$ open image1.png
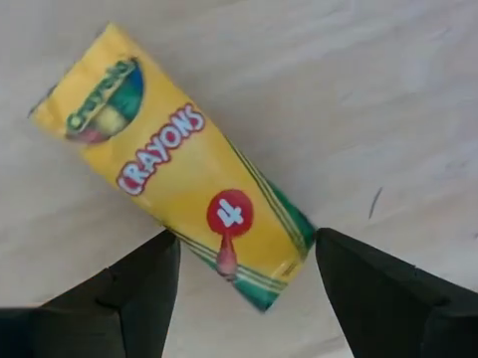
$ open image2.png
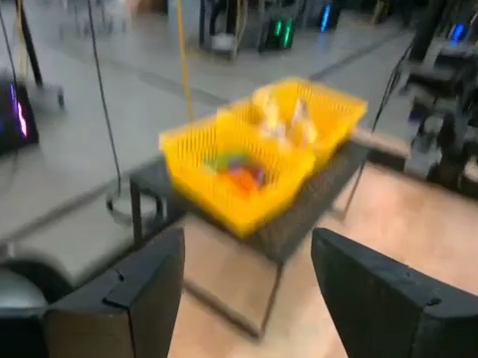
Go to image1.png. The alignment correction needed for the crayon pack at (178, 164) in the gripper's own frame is 22 millimetres to the left and 28 millimetres up.
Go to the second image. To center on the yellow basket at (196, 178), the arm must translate left.
